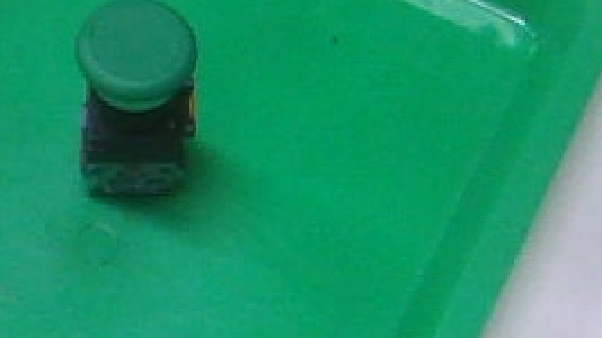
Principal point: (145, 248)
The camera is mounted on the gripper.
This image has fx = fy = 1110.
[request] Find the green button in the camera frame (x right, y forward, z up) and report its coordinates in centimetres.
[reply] (-0.3, 33.8, 6.2)
